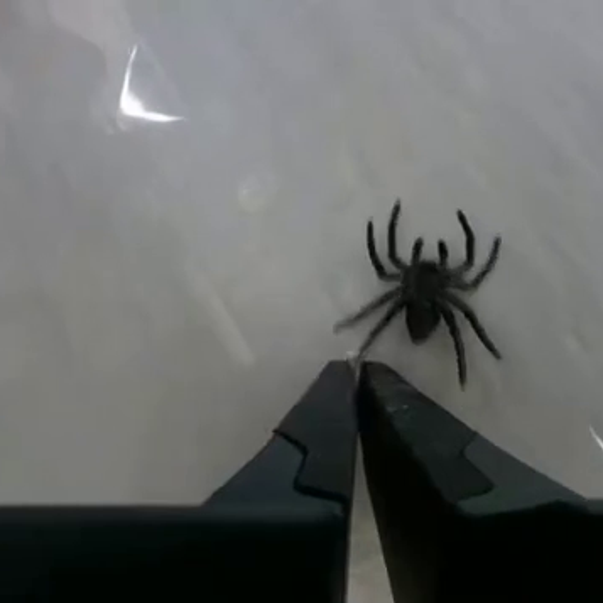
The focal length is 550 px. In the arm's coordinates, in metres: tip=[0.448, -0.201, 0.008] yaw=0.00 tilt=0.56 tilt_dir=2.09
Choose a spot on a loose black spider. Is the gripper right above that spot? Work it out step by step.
Loose black spider: pixel (426, 291)
Going straight down, the gripper lands at: (369, 396)
Offset right in the image ≈ 0.012 m
Offset up in the image ≈ 0.020 m
Image right, in the arm's axes = (cos(yaw), sin(yaw)) = (cos(0.00), sin(0.00)) = (1.000, 0.000)
Image up, in the arm's axes = (-sin(yaw), cos(yaw)) = (0.000, 1.000)
Move = offset right × image right + offset up × image up = 0.012 × (1.000, 0.000) + 0.020 × (0.000, 1.000) = (0.012, 0.020) m
Target = tip + move = (0.448, -0.201) + (0.012, 0.020) = (0.460, -0.181) m
Distance to move = √(0.012² + 0.020²) = 0.023 m
Lined up (within 0.02 m)? 0.023 ≥ 0.02, so no
